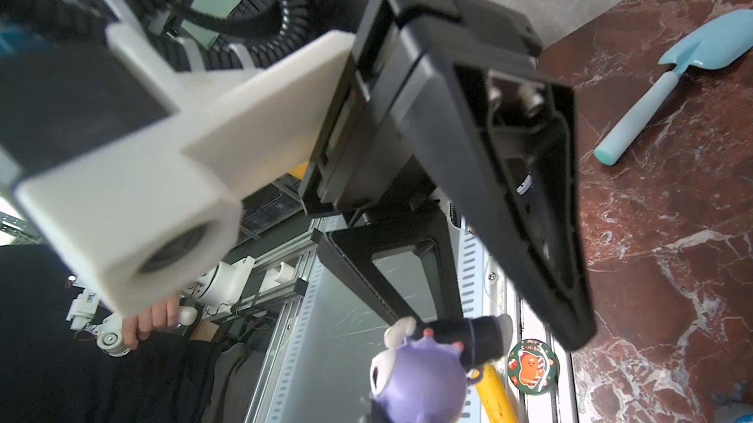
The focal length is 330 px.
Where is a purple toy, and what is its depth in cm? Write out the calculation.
Location: (420, 381)
Edge pixels: (374, 358), (464, 400)
Apparent size = √((464 - 374)² + (400 - 358)²) = 99 px
True size ≈ 3.1 cm
Distance = focal length × true size / apparent size = 330 × 3.1 / 99 = 10.3 cm
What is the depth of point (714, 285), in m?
0.26
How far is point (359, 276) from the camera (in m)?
0.14
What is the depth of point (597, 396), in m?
0.28
